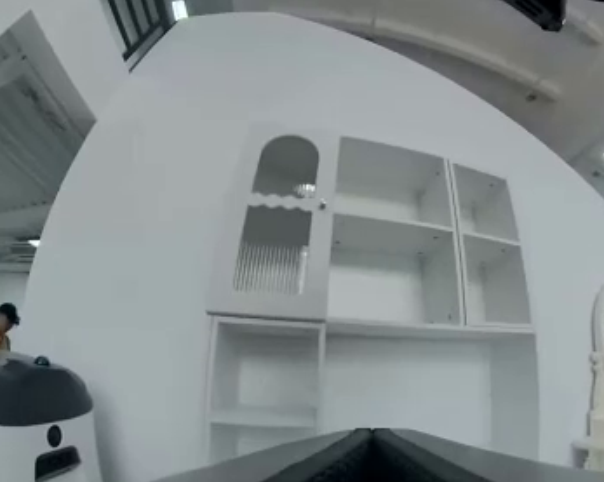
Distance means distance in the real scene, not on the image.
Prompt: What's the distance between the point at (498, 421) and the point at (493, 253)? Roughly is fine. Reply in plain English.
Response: As the crow flies, the point at (498, 421) to the point at (493, 253) is 65 centimeters.

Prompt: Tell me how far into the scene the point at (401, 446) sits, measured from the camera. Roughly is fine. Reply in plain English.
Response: From the look of it, the point at (401, 446) is 7 centimeters from the camera.

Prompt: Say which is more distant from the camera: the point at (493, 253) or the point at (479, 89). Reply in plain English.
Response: For the point at (493, 253) versus the point at (479, 89), the deeper object is the point at (479, 89).

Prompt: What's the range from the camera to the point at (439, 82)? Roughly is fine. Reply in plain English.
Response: From where the picture was taken, the point at (439, 82) is about 151 centimeters away.

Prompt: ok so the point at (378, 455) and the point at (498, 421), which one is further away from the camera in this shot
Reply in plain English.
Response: Comparing how far the point at (378, 455) and the point at (498, 421) are from the camera, the farther is the point at (498, 421).

